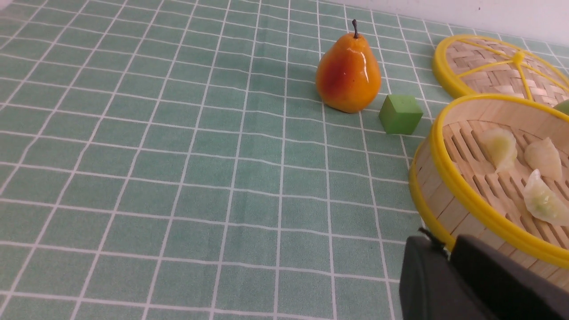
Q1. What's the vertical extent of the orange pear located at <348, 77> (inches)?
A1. It stands 3.3 inches high.

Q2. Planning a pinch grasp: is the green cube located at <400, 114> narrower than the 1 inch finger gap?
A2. no

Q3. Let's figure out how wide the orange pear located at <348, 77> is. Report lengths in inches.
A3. Maybe 3.0 inches.

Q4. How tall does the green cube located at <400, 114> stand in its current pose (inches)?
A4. Its top is 1.3 inches up.

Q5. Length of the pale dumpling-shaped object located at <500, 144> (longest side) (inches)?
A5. I'd guess 1.9 inches.

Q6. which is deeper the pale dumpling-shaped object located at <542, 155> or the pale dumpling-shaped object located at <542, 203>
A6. The farther one is the pale dumpling-shaped object located at <542, 155>.

